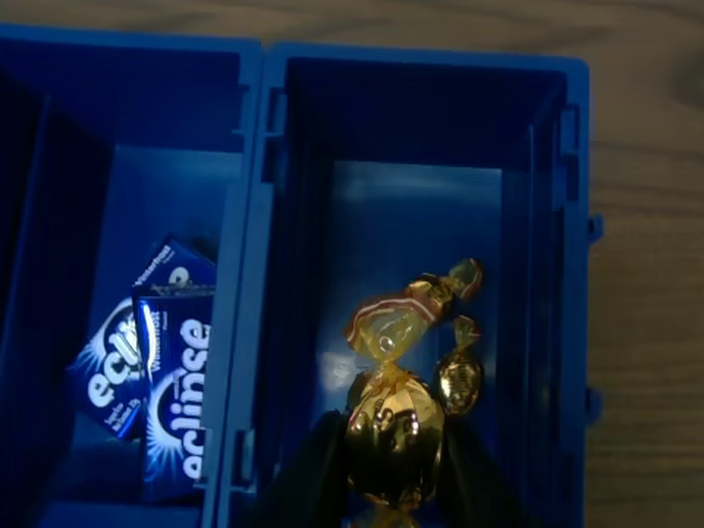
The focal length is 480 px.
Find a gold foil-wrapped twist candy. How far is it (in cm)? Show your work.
Location: (458, 376)
Edges: (439, 365), (478, 365)
Size in pixels = 478 - 439 = 39 px
Physical size ≈ 1.6 cm
Depth = focal length · physical size / size in pixels = 480 · 1.6 / 39 = 19.7 cm
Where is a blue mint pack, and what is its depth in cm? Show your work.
Location: (175, 308)
Edges: (173, 286), (173, 497)
Size in pixels = 497 - 286 = 211 px
Physical size ≈ 7.6 cm
Depth = focal length · physical size / size in pixels = 480 · 7.6 / 211 = 17.3 cm
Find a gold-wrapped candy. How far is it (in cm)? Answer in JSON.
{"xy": [396, 420], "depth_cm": 8.5}
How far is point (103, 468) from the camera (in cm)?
19.6
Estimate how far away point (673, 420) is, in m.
0.213
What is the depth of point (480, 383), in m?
0.197
